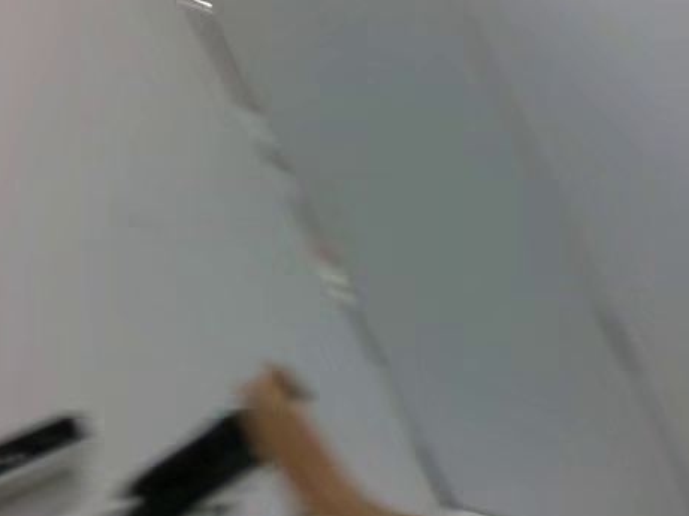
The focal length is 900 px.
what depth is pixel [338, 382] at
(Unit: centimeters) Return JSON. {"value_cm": 100.3}
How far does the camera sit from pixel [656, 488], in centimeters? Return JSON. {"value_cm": 70.1}
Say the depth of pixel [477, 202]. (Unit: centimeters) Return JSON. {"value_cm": 75.0}
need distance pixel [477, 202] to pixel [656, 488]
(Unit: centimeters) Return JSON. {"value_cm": 26.6}
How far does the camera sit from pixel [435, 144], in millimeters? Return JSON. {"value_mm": 767}
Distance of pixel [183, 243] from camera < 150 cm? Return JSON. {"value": true}
